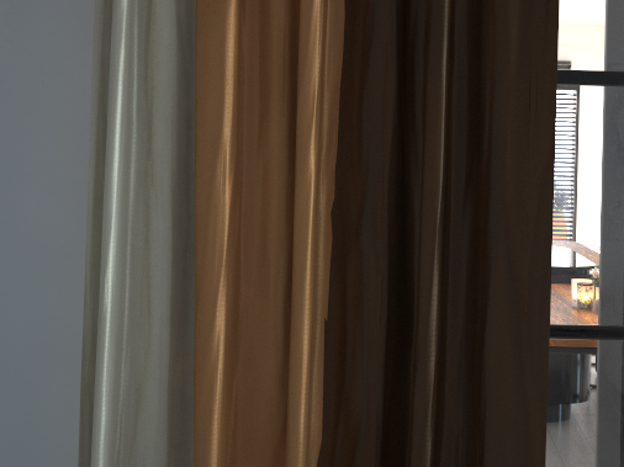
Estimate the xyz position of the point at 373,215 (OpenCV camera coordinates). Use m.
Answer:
(0.10, -0.03, 1.88)

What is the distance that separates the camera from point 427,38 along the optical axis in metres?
1.82

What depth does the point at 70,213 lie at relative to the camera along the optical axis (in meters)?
2.04

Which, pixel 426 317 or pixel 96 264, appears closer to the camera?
pixel 426 317

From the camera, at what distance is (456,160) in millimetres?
1863

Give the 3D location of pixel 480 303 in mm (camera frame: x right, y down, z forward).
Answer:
(283, 119, 1836)

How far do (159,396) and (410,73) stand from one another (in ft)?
2.33

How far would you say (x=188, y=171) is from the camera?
6.48ft

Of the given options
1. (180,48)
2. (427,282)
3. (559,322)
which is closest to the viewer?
(427,282)

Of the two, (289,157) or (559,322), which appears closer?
(289,157)

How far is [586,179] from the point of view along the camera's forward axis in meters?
2.16

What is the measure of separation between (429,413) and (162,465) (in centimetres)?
48

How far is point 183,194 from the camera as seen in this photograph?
1967mm

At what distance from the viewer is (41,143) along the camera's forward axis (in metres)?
2.04

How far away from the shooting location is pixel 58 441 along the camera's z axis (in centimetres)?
207

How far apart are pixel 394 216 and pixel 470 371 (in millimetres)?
294

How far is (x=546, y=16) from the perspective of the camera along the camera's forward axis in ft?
5.81

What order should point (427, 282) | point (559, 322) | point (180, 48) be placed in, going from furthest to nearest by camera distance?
point (559, 322), point (180, 48), point (427, 282)

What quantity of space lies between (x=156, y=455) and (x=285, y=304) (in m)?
0.34

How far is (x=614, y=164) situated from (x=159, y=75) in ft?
2.98

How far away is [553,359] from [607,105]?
0.52 metres

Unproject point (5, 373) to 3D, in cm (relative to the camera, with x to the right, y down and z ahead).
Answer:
(-55, 25, 207)
